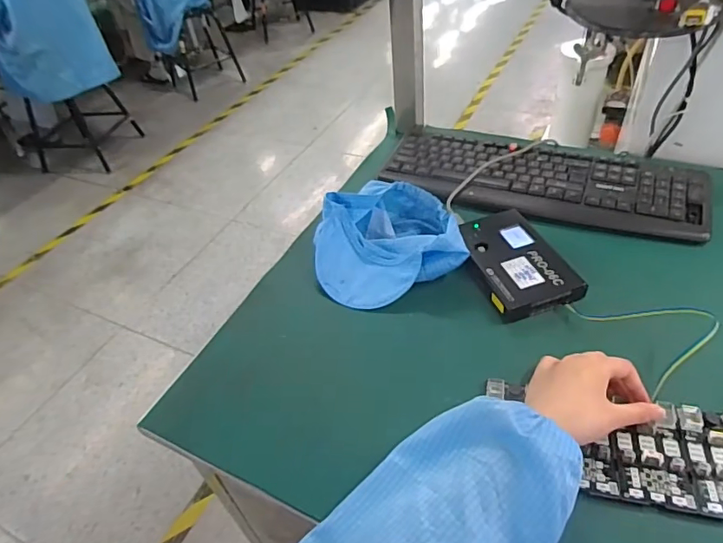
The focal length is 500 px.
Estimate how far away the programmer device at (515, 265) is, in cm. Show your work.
Edge pixels: (506, 210), (539, 311)
Real size ≈ 13.0 cm
Size in pixels = √((539 − 506)² + (311 − 210)²) = 106 px
Distance from the camera = focal length × real size / size in pixels = 500 × 13.0 / 106 = 61.3 cm
